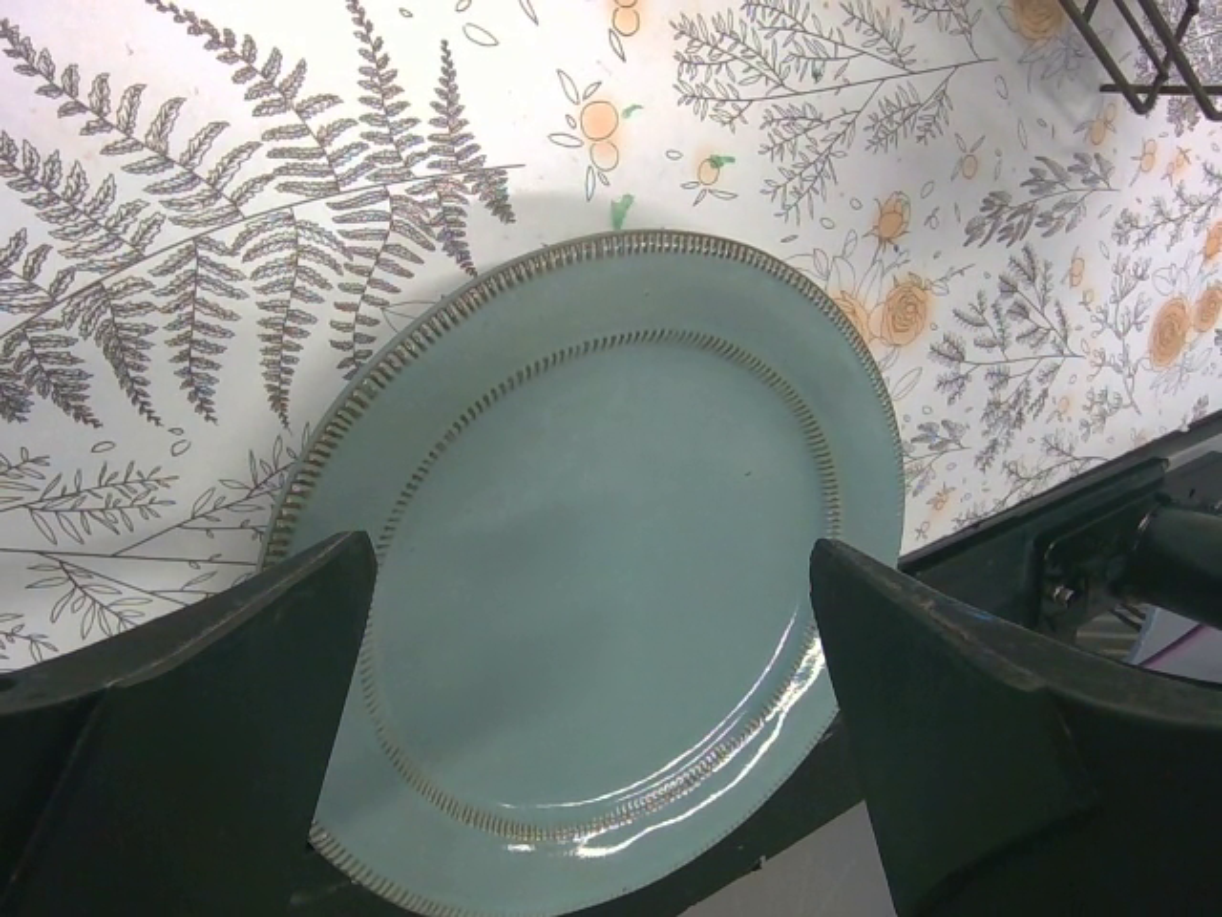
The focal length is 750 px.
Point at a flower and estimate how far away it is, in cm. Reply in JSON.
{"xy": [1169, 333], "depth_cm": 41.5}
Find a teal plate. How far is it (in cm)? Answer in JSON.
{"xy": [596, 463], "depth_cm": 22.3}
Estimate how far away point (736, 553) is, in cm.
25.9
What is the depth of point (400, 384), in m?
0.17
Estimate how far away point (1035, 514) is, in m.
0.39
